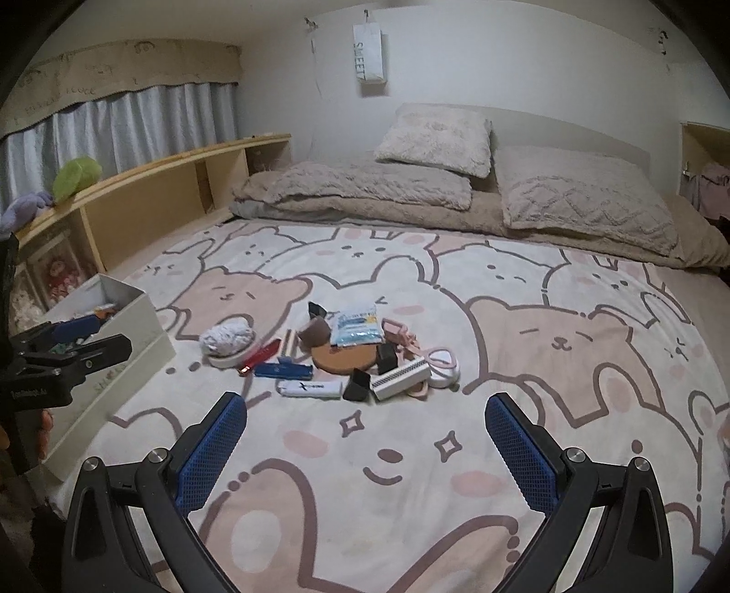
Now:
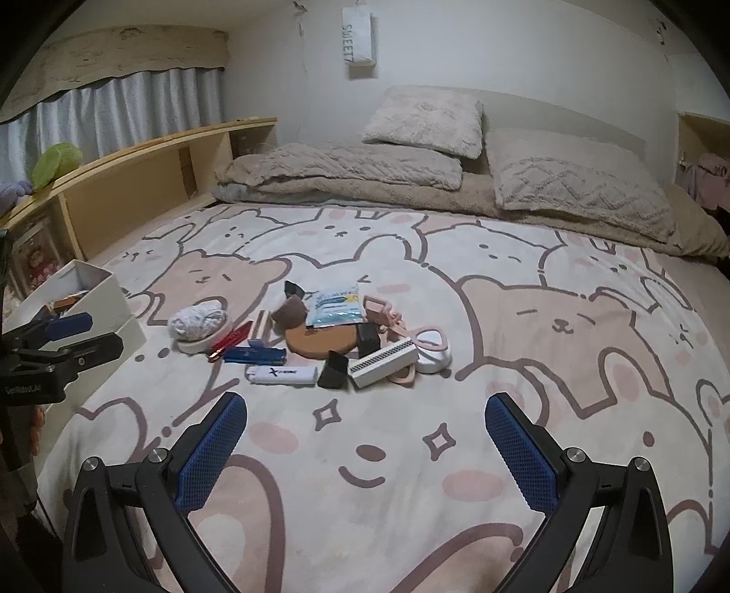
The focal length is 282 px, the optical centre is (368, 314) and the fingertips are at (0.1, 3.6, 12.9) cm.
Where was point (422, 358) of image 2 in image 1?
[434, 375]
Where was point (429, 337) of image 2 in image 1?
[440, 356]
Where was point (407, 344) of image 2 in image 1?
[421, 363]
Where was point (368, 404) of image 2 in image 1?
[388, 414]
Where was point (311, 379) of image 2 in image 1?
[337, 393]
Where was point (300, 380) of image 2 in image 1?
[327, 393]
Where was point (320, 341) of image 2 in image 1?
[344, 359]
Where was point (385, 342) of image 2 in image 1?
[402, 360]
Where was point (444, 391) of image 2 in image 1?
[452, 403]
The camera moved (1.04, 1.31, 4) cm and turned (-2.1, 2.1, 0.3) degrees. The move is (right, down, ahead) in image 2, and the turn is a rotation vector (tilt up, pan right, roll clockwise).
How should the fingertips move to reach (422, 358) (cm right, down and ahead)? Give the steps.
Same point in image 1: (434, 375)
Lens distortion: small
Without the rotation = (434, 375) rotated by (2.1, -2.1, -0.3) degrees = (423, 364)
Disparity in y = 364 - 358 = 6 px, too small to triangulate
Depth: about 27.1 cm
Right of the camera: about 5.3 cm
Down from the camera: about 4.4 cm
Offset = (right, down, depth) - fingertips = (5.3, 4.4, 27.1) - (0.1, 3.6, 12.9) = (5.2, 0.8, 14.2) cm
Would the fingertips close on that exact spot? no
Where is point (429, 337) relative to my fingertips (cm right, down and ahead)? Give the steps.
Same point in image 1: (440, 356)
Lens distortion: small
Without the rotation = (440, 356) rotated by (2.1, -2.1, -0.3) degrees = (429, 345)
Disparity in y = 345 - 337 = 8 px, too small to triangulate
Depth: about 27.9 cm
Right of the camera = (x - centre x) * depth / focal length = (429 - 368) * 27.9 / 282 = 6.0 cm
Down from the camera = (y - centre y) * depth / focal length = (337 - 314) * 27.9 / 282 = 2.3 cm
Offset = (right, down, depth) - fingertips = (6.0, 2.3, 27.9) - (0.1, 3.6, 12.9) = (5.9, -1.3, 15.0) cm
Would the fingertips close on that exact spot? no
